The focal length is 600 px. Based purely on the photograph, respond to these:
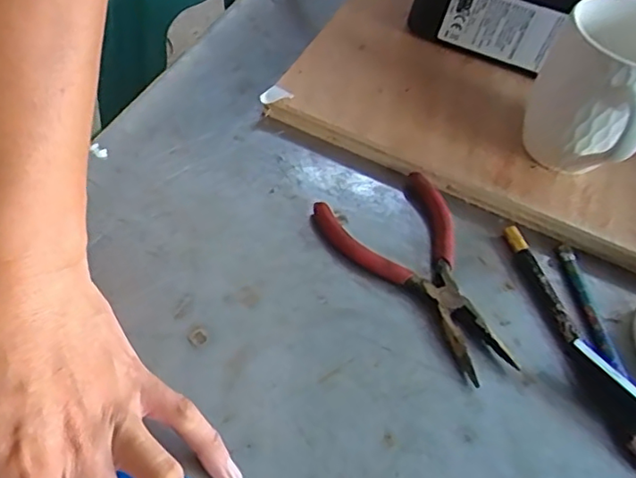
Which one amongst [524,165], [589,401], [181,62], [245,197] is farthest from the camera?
[181,62]

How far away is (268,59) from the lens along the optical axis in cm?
50.8

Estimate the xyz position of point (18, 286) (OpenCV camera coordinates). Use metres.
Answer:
(-0.130, 0.021, 0.245)

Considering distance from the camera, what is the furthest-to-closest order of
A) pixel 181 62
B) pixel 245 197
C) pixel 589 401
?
pixel 181 62 > pixel 245 197 > pixel 589 401

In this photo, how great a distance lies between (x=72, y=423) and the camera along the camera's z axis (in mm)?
254

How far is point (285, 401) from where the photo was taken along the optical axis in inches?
13.05

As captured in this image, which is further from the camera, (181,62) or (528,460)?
(181,62)

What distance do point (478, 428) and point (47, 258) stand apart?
0.244m

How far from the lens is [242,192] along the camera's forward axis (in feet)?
1.371

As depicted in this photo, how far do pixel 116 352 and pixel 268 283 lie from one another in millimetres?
118

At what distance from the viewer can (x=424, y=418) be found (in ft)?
1.130

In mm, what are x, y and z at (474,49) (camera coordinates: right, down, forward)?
(129, -160, 531)

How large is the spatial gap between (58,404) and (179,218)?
6.65 inches

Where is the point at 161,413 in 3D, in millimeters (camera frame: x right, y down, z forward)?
(-77, 85, 285)

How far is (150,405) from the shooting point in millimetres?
285

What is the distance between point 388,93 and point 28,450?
35.4 cm

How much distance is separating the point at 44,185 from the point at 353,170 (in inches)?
9.93

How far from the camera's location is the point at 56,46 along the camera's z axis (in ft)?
0.817

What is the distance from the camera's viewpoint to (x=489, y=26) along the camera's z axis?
0.512 meters

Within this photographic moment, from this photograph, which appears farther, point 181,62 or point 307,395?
point 181,62

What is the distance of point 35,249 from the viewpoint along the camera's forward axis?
25.1 cm

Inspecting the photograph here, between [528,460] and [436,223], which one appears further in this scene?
[436,223]

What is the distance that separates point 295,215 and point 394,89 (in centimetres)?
14.1
